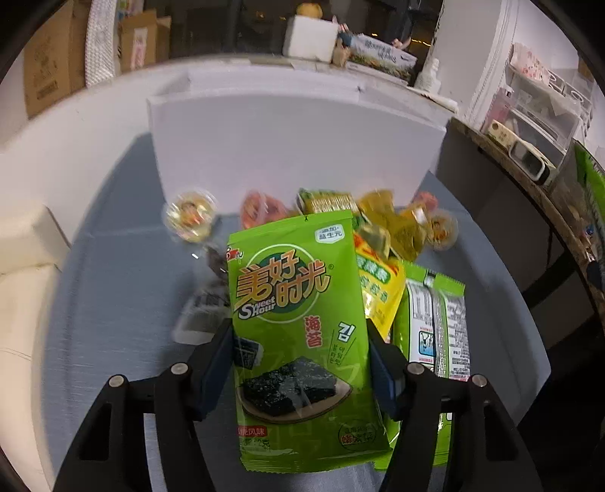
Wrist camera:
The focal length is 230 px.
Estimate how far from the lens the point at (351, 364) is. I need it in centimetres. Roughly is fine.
Around 9 centimetres.
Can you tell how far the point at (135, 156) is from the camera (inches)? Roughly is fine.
Around 11 inches.
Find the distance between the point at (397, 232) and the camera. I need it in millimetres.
Around 193 millimetres.
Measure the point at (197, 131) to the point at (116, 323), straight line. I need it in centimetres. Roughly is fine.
Around 16 centimetres.
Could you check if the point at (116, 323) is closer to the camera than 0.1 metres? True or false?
False.
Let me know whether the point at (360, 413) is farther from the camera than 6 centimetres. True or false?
True.
